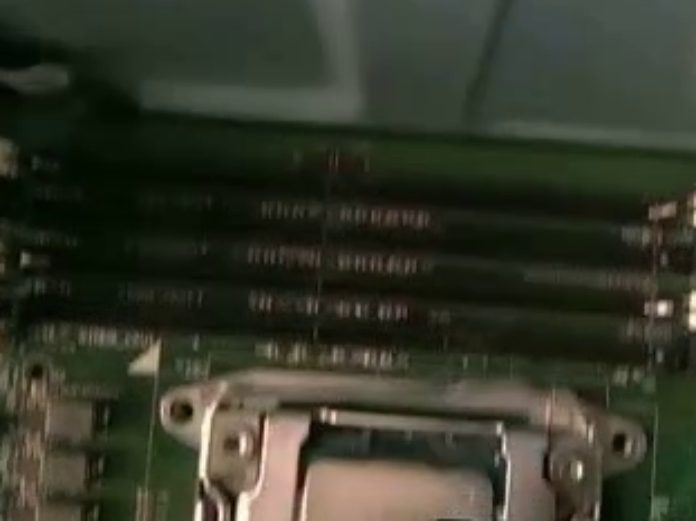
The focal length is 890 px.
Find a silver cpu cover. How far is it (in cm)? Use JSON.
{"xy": [327, 472], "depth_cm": 17.9}
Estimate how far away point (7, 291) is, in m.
0.180
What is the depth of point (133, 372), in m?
0.188
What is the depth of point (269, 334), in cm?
18.9
